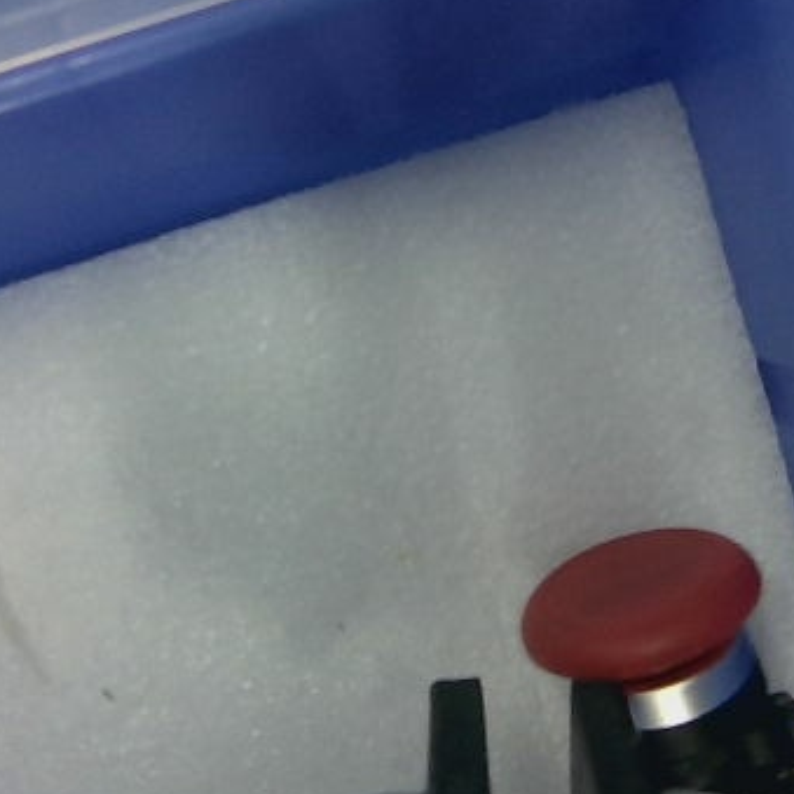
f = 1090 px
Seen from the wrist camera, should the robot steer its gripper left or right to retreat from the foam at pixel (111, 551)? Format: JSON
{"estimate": "right"}

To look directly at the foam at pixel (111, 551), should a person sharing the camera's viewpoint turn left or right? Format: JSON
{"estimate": "left"}

